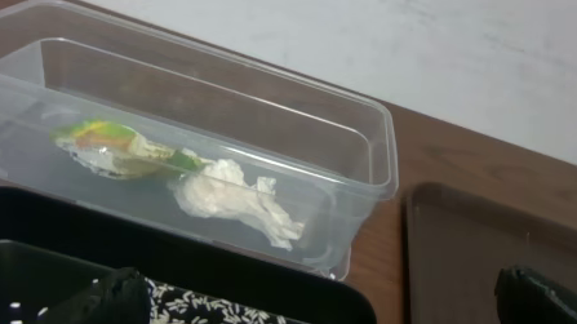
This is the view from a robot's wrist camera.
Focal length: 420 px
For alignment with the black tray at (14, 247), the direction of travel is left.
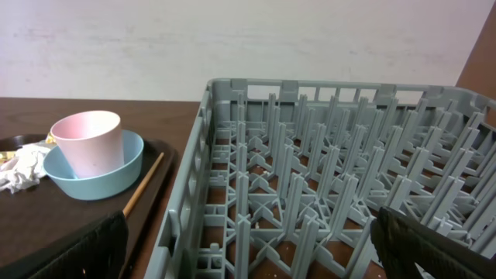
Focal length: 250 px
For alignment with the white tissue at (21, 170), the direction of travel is left.
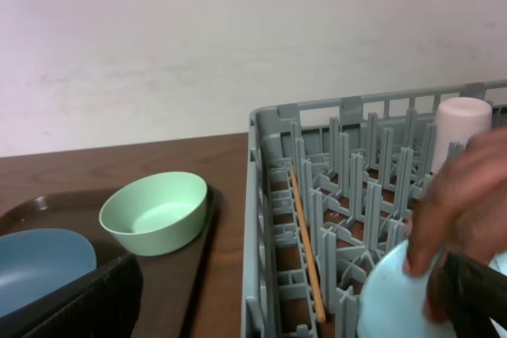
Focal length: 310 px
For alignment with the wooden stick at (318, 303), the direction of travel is right.
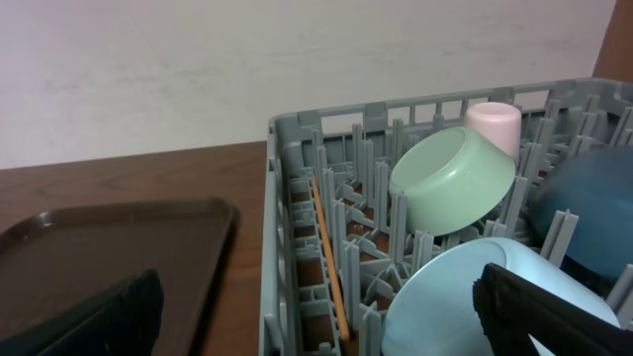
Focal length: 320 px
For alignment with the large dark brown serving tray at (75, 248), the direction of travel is left.
